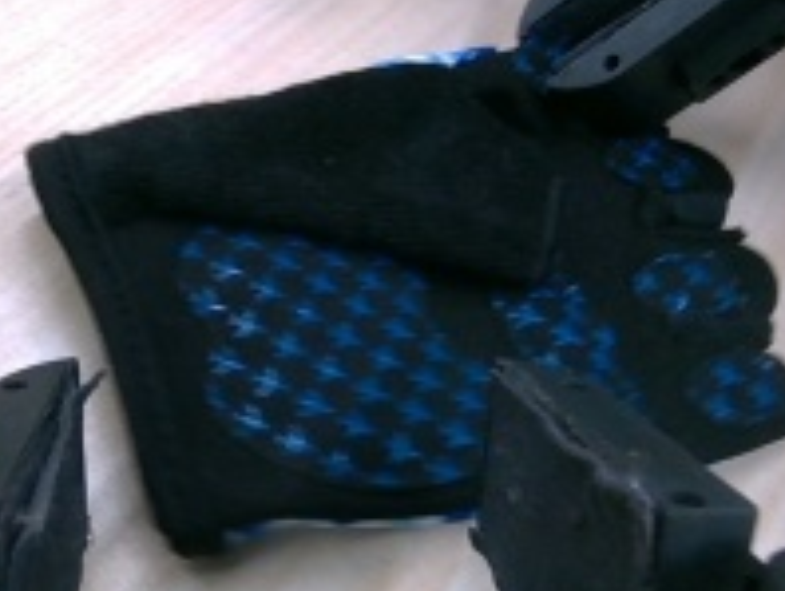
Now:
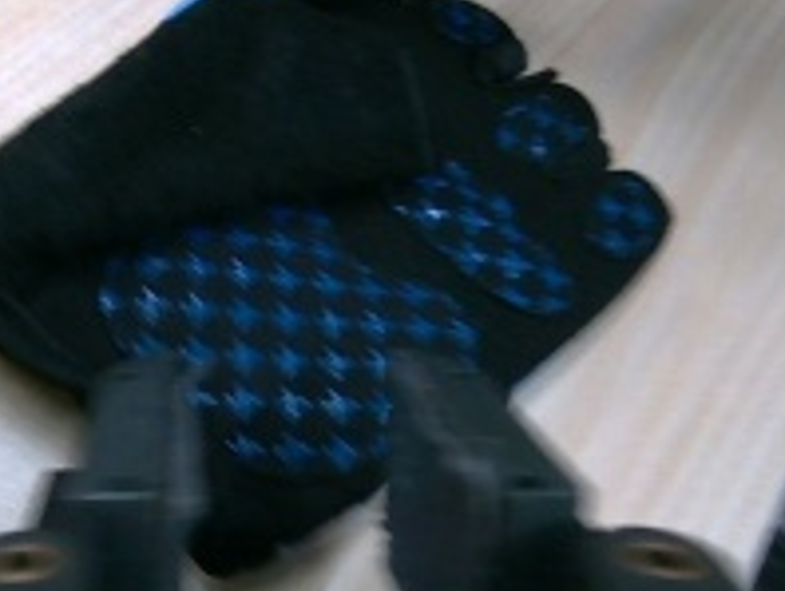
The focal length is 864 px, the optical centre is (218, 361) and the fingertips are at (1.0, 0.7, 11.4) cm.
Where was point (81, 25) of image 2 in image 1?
[205, 50]
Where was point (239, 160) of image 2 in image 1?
[351, 194]
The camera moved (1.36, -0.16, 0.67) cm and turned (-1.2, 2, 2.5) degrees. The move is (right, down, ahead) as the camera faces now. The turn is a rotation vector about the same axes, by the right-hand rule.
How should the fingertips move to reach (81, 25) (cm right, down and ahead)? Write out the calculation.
Match in image 1: (205, 50)
Lens distortion: small
Corrected for the turn = (205, 50) rotated by (1.2, -2, -2.5) degrees = (161, 30)
Shift in x = 161 − 81 = 80 px
Pixels from centre = 161 − 218 = -57 px
Depth = (focal length × move right − pixels from centre × move ahead) / shift = (864 × 1.36 − (-57) × 0.67) / 80 = (1175.04 − (-38.19)) / 80 = 1213.23 / 80 = 15.2 cm
Right of the camera = (x − centre x) × depth / focal length = (81 − 218) × 15.2 / 864 = -2.4 cm
Down from the camera = (y − centre y) × depth / focal length = (25 − 361) × 15.2 / 864 = -5.9 cm
From the fingertips = (right, down, depth) − fingertips = (-2.4, -5.9, 15.2) − (1.0, 0.7, 11.4) = (-3.4, -6.6, 3.8) cm
Would closing now pinch that exact spot? no
